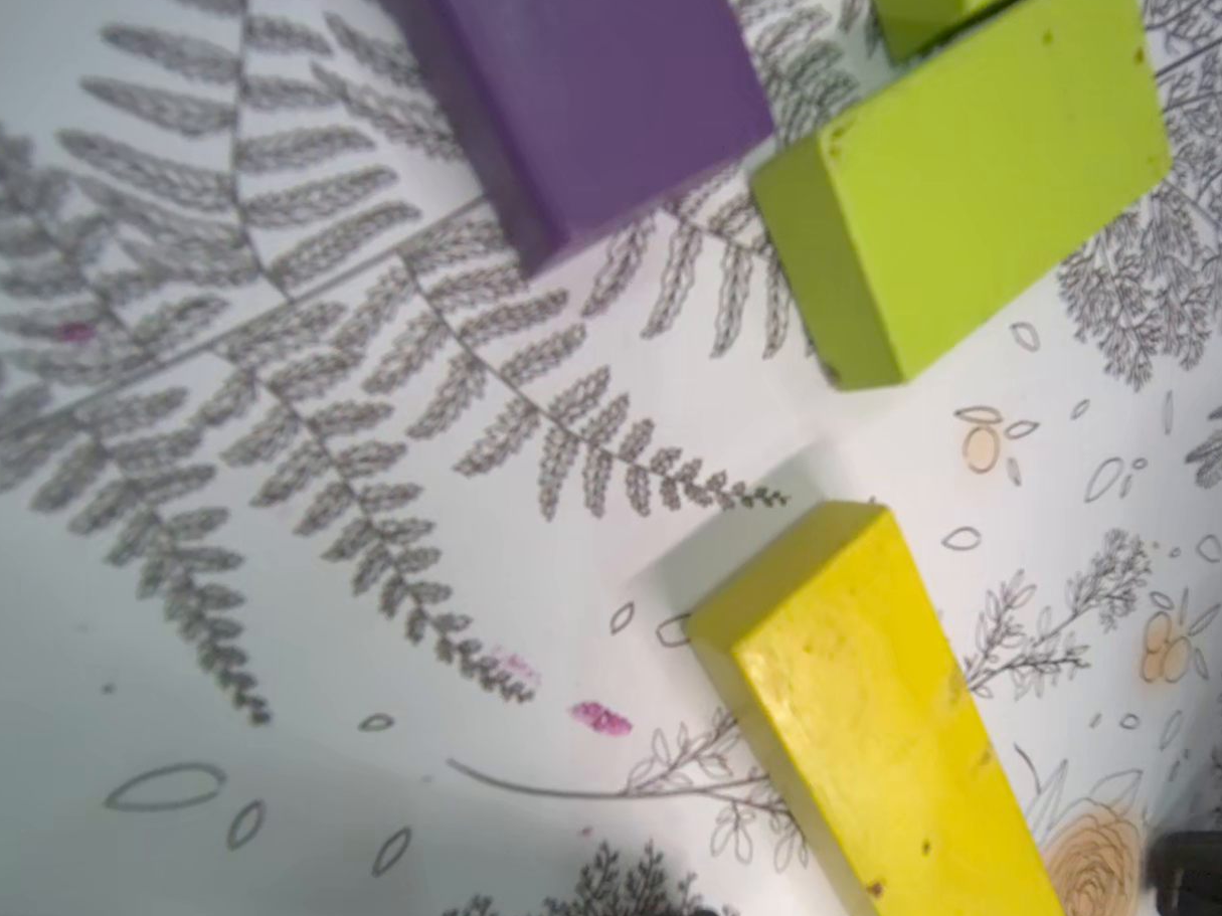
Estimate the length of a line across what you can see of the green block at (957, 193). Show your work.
Real span: about 6.1 cm
Endpoints: (795, 297), (1150, 70)
Apparent span = sqrt((1150 - 795)^2 + (297 - 70)^2) = 421 px
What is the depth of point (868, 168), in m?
0.078
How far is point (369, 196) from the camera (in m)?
0.071
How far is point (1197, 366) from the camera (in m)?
0.133
